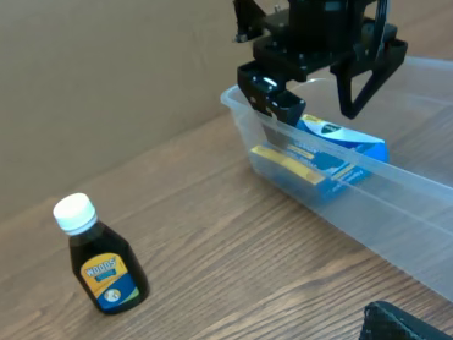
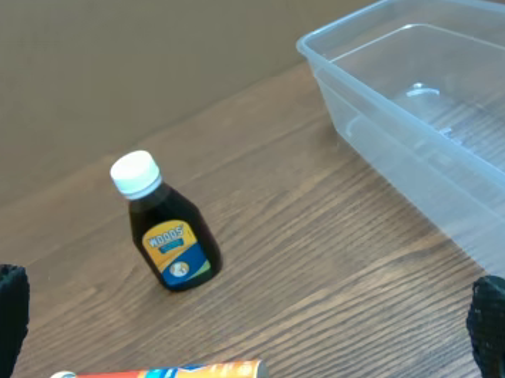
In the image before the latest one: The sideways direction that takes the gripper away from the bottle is right.
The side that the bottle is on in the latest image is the left.
